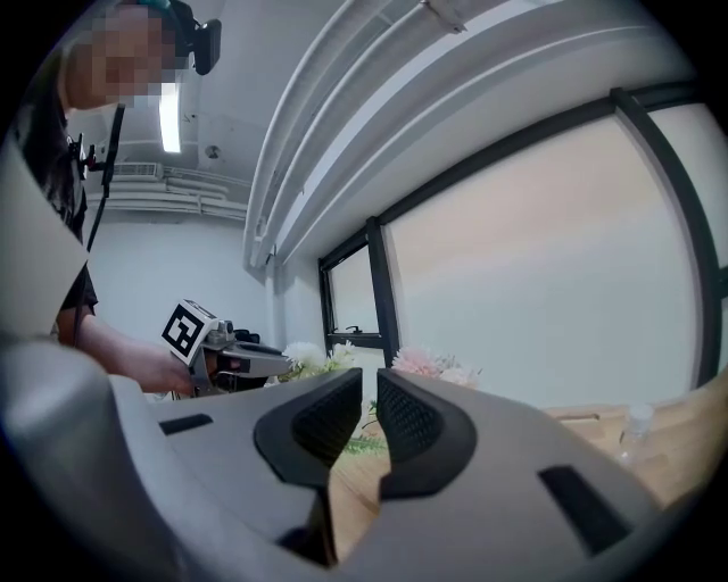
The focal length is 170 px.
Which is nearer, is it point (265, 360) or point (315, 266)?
point (265, 360)

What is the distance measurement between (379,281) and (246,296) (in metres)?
2.19

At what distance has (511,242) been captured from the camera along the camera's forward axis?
0.62 m

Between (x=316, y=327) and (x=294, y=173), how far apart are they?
4.746 ft

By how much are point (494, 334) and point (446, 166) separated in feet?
2.90

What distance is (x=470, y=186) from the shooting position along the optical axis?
75.0 cm

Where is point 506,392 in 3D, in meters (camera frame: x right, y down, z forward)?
(0.663, 0.499, 0.608)

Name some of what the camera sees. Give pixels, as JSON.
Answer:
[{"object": "pink flowers", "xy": [420, 363]}]

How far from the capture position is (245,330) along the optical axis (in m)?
2.05

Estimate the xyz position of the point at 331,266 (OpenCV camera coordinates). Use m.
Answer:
(-0.377, -0.228, 1.785)

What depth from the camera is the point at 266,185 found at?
96.3cm

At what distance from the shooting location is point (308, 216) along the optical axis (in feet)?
4.71

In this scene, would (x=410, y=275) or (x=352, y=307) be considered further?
(x=352, y=307)

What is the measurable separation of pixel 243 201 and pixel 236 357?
2842 mm

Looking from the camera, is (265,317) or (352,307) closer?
(352,307)

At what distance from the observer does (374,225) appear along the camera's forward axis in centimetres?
120.0

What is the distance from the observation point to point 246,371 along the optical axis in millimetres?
198

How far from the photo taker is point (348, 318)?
160.5 centimetres
